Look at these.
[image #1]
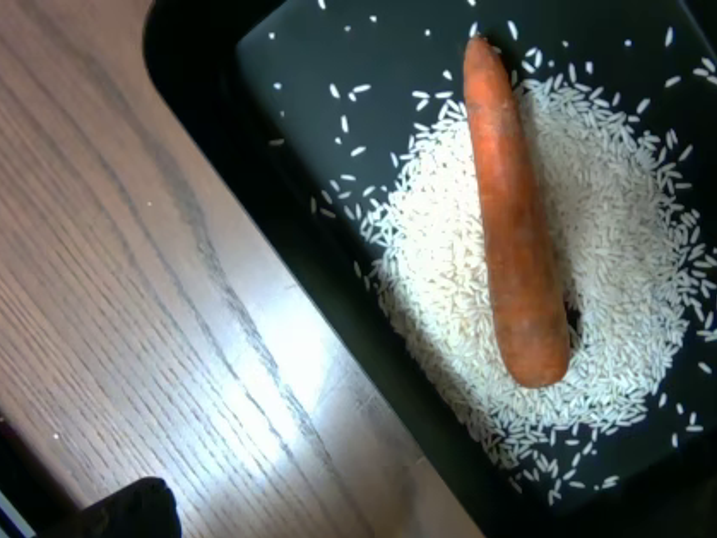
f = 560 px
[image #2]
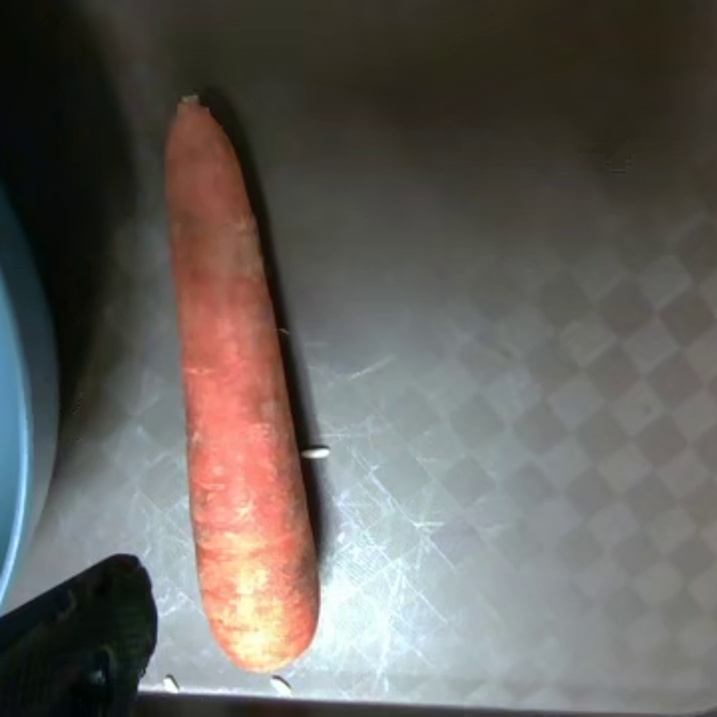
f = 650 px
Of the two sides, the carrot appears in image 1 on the right.
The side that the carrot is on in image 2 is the left.
